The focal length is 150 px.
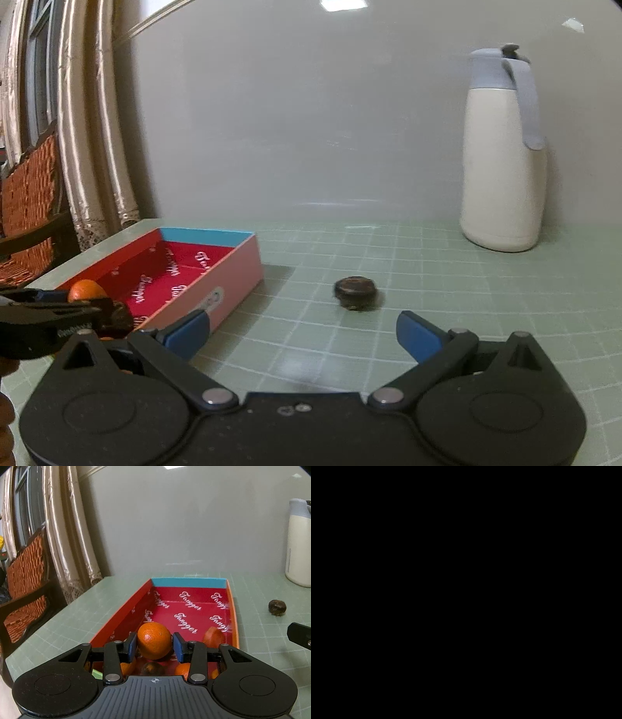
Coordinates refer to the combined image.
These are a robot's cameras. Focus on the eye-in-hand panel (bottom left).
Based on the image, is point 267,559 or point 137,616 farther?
point 267,559

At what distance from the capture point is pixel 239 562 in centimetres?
42.8

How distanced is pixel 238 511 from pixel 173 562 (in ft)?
0.997

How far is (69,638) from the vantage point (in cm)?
26.5

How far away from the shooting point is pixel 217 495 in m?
0.347

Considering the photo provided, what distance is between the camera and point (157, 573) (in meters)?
0.538

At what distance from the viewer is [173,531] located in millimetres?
468

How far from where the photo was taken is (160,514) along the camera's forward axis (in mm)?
451

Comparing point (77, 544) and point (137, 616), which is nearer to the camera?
point (137, 616)

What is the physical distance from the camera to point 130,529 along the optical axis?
1.718ft

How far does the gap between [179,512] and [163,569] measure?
228mm

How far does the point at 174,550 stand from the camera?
50.4cm

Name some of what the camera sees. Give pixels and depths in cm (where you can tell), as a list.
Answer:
- orange (153,640): 12.8 cm
- wicker-backed chair (25,582)
- red box (124,614): 22.9 cm

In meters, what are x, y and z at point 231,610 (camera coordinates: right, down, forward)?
(0.109, 0.014, 0.188)

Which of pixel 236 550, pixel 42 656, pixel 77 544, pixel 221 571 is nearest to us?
pixel 42 656

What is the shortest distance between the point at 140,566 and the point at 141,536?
124 mm

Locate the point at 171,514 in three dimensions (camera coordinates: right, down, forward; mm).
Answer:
(58, -301, 439)

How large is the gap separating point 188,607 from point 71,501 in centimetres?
64.1
